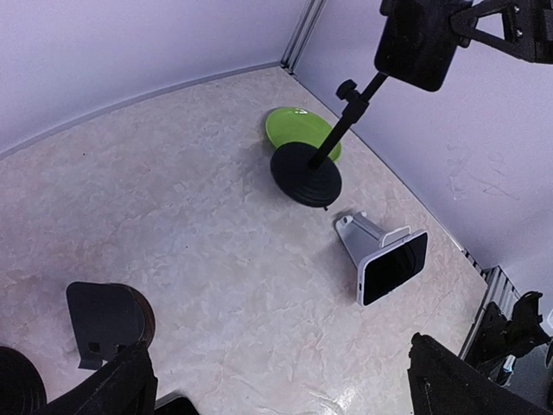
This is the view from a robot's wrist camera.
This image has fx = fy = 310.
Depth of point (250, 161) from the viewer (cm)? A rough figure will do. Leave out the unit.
50
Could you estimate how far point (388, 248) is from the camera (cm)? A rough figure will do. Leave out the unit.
39
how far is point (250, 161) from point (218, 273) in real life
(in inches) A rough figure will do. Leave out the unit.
8
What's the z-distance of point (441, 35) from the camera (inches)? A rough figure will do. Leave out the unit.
8
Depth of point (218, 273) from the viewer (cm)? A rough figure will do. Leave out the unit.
38
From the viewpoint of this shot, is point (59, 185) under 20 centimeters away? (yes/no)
no
